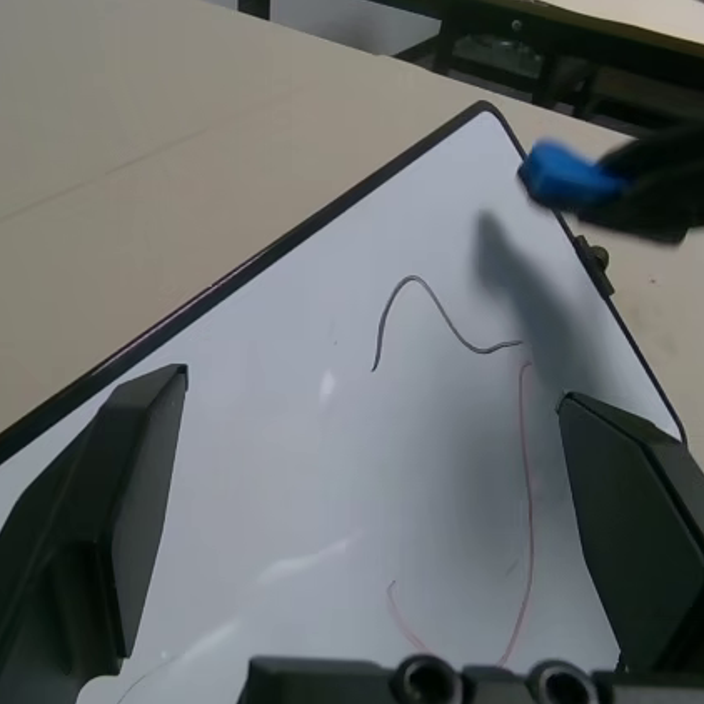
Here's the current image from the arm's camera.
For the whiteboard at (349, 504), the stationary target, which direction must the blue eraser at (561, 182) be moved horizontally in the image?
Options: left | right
left
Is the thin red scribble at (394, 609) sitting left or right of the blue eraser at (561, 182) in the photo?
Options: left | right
left
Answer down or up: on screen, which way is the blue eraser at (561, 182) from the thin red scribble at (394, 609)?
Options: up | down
up
